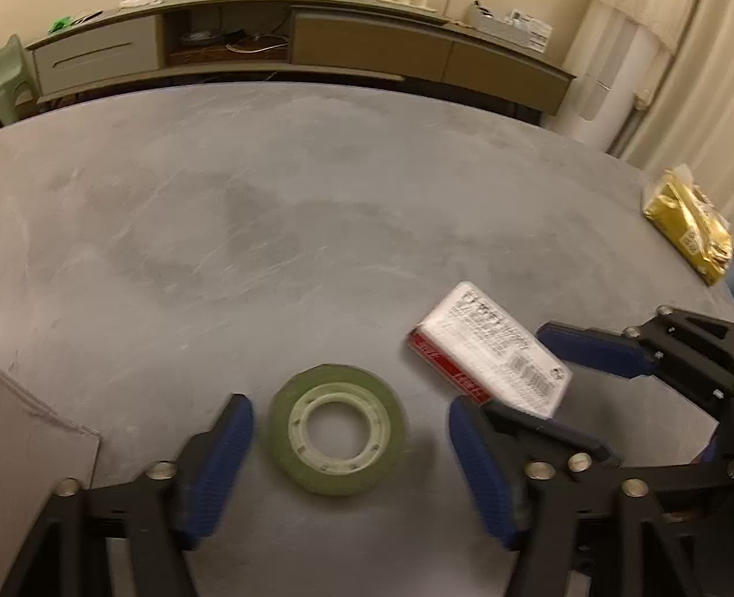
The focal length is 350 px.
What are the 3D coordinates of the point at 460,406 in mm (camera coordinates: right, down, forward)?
(31, 35, 108)

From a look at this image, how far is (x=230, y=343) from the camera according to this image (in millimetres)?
135

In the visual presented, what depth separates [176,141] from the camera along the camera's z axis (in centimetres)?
21.1

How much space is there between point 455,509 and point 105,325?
0.166 m

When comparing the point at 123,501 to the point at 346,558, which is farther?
the point at 346,558

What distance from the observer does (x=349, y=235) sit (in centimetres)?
18.3

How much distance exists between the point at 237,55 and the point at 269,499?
1.396m

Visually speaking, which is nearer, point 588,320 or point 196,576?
point 196,576

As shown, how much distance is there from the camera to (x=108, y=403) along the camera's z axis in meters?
0.108

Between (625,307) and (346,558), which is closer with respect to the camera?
(346,558)

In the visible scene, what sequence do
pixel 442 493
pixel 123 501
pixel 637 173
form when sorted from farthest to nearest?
pixel 637 173, pixel 442 493, pixel 123 501

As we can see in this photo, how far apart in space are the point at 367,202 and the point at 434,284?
0.212ft

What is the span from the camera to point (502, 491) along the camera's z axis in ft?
0.224

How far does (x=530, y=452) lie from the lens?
4.11 inches

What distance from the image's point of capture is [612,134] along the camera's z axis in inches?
50.48

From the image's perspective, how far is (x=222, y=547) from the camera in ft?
0.295

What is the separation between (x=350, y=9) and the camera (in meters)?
0.908

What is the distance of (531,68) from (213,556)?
1.606 m

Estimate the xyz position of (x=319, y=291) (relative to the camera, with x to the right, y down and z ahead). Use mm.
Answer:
(-21, -3, 158)

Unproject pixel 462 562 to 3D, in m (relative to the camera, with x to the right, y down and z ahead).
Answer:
(0.037, 0.097, 0.100)

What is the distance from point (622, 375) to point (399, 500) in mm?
112

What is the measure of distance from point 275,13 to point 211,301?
5.005ft

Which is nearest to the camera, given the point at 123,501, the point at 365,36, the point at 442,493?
the point at 123,501
